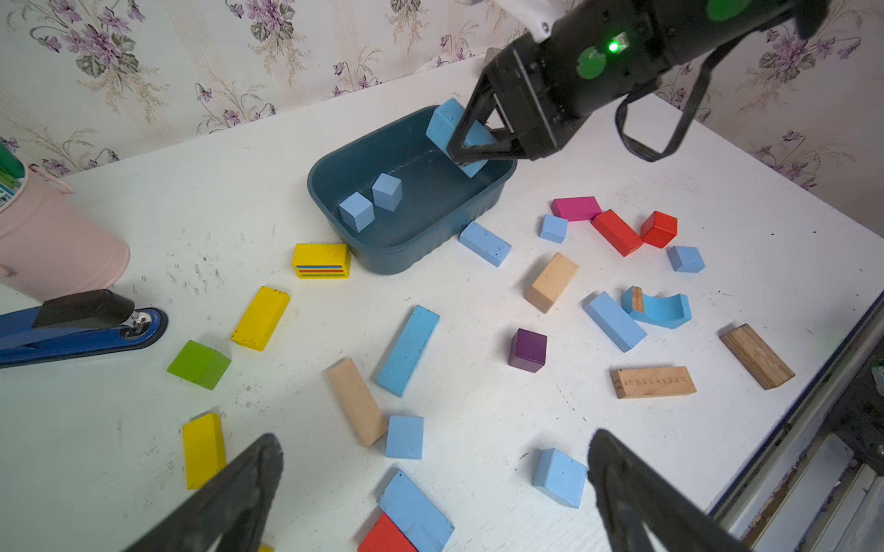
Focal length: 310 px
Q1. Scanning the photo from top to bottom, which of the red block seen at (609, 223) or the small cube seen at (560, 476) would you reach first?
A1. the red block

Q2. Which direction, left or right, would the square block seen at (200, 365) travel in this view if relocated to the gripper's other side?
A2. right

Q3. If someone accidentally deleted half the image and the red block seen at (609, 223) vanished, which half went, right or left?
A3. right

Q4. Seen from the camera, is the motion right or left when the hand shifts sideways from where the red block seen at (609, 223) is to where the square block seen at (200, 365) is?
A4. left

